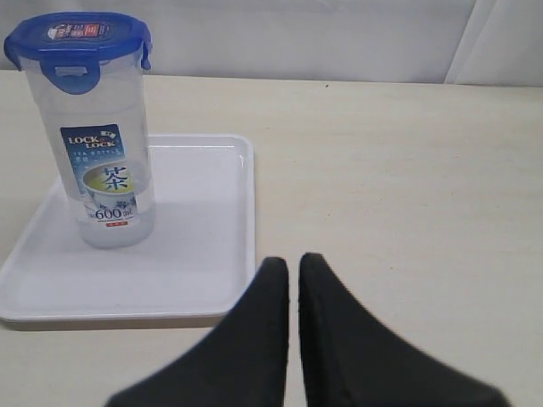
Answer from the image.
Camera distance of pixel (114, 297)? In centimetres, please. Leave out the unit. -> 34.4
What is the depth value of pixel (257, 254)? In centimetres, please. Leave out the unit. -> 38.8
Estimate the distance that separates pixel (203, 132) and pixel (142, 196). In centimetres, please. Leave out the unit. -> 20.3
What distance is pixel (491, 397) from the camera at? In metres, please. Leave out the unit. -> 0.054
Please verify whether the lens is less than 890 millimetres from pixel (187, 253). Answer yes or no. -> yes
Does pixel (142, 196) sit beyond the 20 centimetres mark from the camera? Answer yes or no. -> yes
